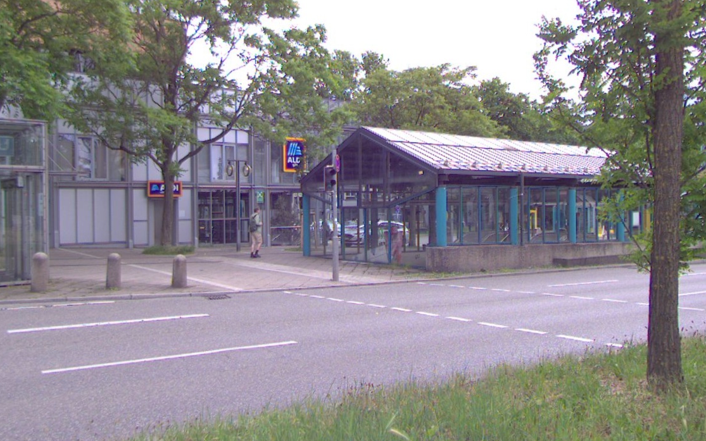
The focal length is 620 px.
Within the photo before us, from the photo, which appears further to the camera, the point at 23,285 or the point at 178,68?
the point at 178,68

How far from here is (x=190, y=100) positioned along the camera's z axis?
25.6 meters

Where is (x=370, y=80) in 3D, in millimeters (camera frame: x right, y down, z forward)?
(847, -6592, 30553)

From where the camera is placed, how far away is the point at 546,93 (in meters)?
4.75

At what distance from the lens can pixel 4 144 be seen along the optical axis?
606 inches

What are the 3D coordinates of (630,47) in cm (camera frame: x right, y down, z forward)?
(187, -113, 431)

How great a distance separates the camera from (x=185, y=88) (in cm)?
2892

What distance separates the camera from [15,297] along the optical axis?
463 inches

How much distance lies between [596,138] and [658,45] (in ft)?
2.66

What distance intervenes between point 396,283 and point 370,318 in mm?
5776

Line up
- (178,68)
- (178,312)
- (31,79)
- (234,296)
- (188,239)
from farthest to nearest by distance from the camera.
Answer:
1. (188,239)
2. (178,68)
3. (31,79)
4. (234,296)
5. (178,312)

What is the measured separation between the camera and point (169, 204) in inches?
1213

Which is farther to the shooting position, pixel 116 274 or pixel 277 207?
pixel 277 207

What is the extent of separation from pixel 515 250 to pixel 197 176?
1710 cm

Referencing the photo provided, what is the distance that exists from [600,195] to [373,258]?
16381 millimetres

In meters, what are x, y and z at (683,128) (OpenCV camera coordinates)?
(2.42, -0.65, 4.70)

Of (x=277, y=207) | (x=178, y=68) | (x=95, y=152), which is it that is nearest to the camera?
(x=178, y=68)

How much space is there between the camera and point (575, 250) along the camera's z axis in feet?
76.0

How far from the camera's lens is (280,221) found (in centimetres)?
3889

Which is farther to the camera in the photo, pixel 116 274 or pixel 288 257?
pixel 288 257

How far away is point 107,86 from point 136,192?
732cm

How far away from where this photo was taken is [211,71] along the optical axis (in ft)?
76.9

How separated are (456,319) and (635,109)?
5.19 metres
